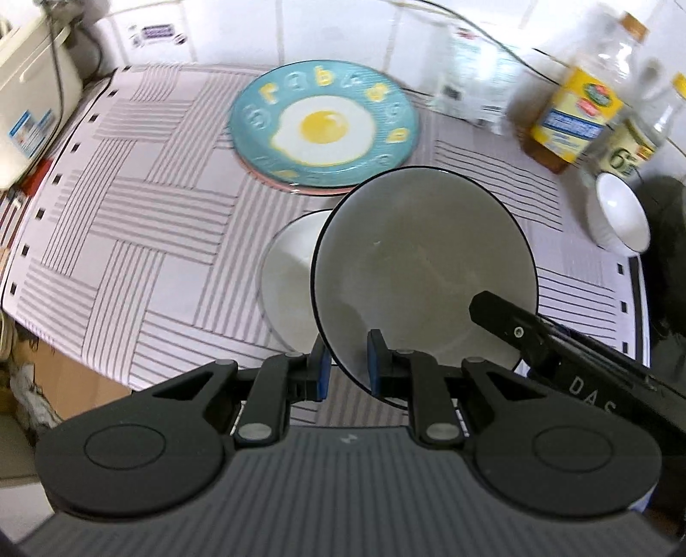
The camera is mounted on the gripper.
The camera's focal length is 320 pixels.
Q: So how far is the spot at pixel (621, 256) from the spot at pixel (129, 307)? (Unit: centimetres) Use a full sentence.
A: The straight-line distance between the spot at pixel (621, 256) and the spot at pixel (129, 307) is 61.9cm.
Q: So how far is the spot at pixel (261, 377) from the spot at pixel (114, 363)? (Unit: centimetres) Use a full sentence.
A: The straight-line distance between the spot at pixel (261, 377) and the spot at pixel (114, 363) is 26.4cm.
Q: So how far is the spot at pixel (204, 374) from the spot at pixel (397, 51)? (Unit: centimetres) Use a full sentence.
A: The straight-line distance between the spot at pixel (204, 374) and the spot at pixel (397, 51) is 42.3cm.
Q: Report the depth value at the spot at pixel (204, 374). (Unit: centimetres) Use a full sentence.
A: The spot at pixel (204, 374) appears at a camera distance of 8.3cm.
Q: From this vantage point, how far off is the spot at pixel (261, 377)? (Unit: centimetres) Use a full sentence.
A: Seen from the camera, the spot at pixel (261, 377) lies at a depth of 8.3cm.
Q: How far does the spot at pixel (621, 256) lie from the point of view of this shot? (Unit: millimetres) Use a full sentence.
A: The range from the camera to the spot at pixel (621, 256) is 339mm.
